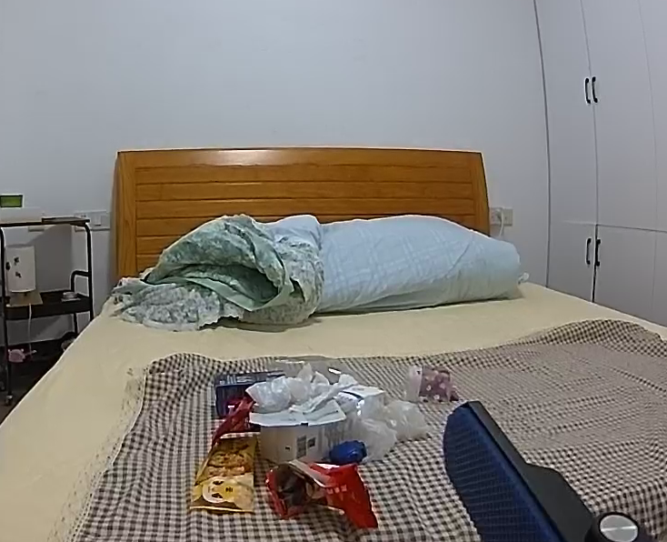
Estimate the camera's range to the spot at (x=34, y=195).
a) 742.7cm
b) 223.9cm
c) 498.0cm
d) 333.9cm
b) 223.9cm
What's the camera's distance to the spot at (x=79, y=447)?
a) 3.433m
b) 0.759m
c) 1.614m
b) 0.759m
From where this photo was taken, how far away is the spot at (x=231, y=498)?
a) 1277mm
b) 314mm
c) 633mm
c) 633mm
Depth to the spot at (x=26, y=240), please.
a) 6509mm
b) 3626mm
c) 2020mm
c) 2020mm
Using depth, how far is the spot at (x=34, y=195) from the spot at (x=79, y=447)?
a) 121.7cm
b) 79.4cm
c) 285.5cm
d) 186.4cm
d) 186.4cm
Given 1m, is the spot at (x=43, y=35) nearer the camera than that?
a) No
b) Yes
a) No
